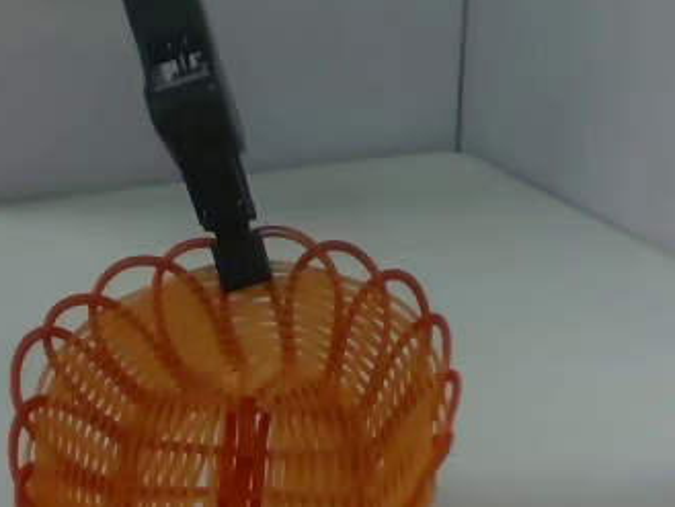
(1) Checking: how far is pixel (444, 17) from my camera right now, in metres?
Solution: That's 0.918 m.
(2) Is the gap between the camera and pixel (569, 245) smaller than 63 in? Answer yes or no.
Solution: Yes
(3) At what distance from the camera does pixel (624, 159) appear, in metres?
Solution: 0.765 m or so.
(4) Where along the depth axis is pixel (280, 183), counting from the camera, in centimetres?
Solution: Close to 88.8 cm.
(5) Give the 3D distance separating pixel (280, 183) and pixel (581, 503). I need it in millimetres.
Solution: Straight line: 451 mm.
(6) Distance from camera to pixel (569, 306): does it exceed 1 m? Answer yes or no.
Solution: No
